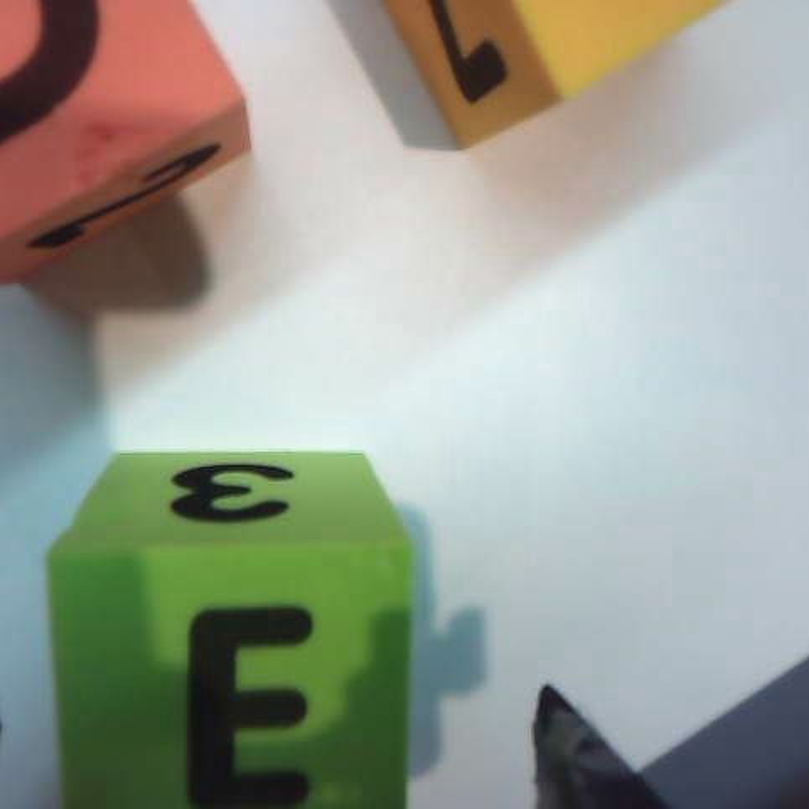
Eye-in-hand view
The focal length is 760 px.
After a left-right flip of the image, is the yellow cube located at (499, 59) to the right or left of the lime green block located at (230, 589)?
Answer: Left
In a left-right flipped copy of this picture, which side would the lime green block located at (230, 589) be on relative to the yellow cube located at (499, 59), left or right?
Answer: Right
